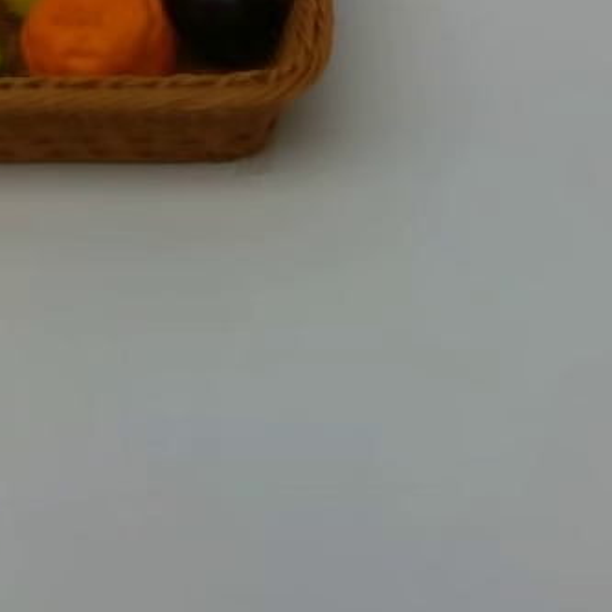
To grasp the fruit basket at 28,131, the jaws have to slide left.
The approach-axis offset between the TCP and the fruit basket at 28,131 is 42.0 cm.
